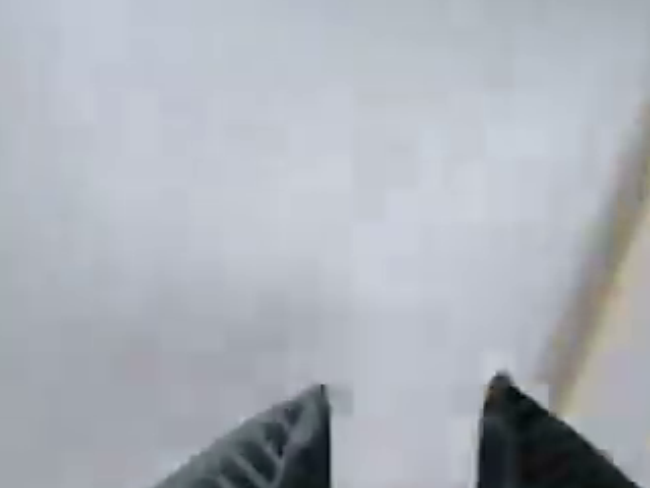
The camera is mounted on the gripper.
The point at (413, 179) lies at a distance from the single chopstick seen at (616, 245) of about 4.1 cm.
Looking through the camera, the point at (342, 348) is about 18.4 cm away.
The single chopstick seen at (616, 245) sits 17.2 cm from the camera.
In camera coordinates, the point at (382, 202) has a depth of 18.3 cm.
